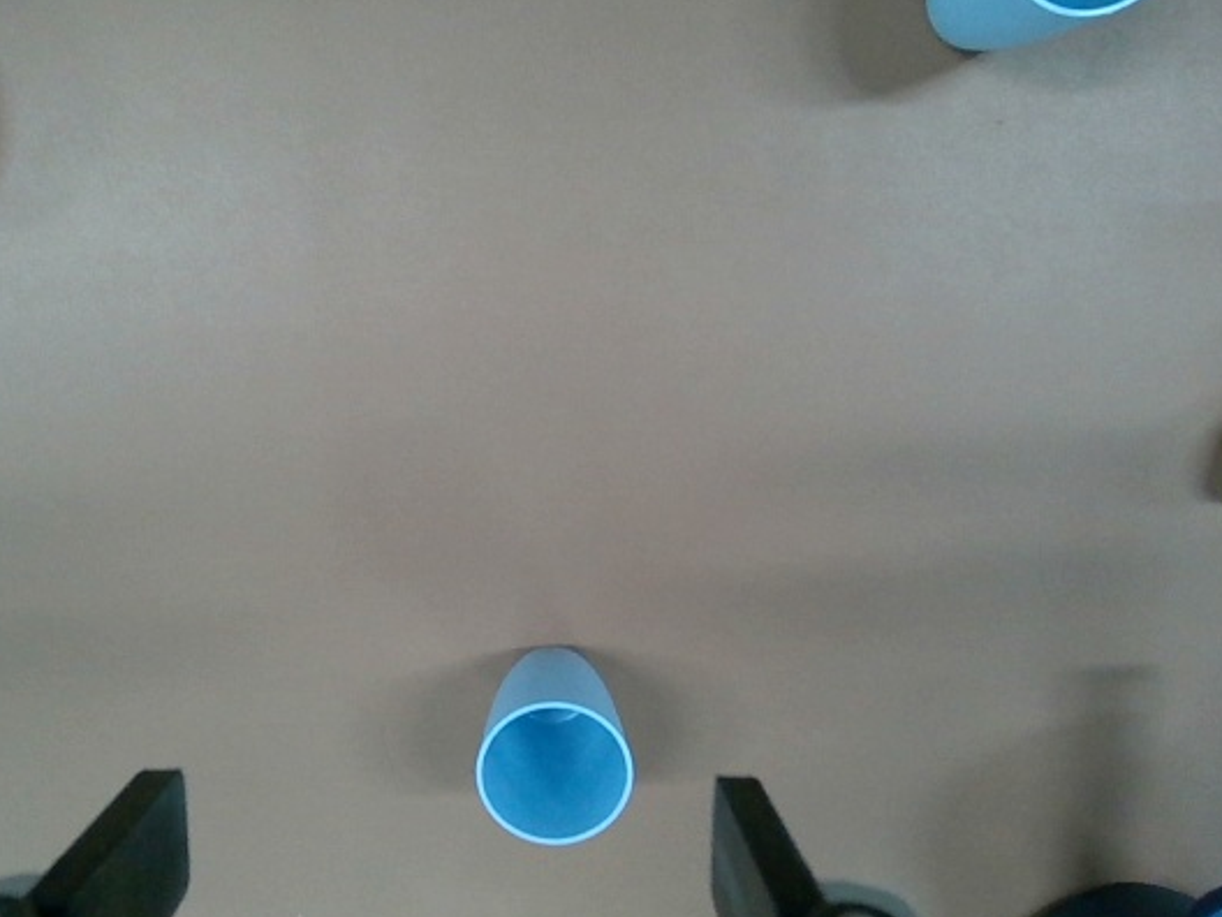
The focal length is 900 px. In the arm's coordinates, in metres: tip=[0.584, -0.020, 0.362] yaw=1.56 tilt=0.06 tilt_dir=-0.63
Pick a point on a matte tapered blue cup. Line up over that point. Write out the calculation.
Matte tapered blue cup: pixel (554, 767)
Where the gripper would land: (515, 469)
Error right in the picture ≈ 0.021 m
Error up in the picture ≈ -0.166 m
Picture right, in the arm's axes = (cos(yaw), sin(yaw)) = (cos(1.56), sin(1.56)) = (0.011, 1.000)
Picture up, in the arm's axes = (-sin(yaw), cos(yaw)) = (-1.000, 0.011)
Move = error right * picture right + error up * picture up = 0.021 * (0.011, 1.000) + (-0.166) * (-1.000, 0.011) = (0.166, 0.019) m
Target = tip + move = (0.584, -0.020) + (0.166, 0.019) = (0.750, -0.001) m
Distance to move = sqrt(0.166^2 + 0.019^2) = 0.167 m
Lined up before moving (within 0.02 m)? 0.167 >= 0.02, so no
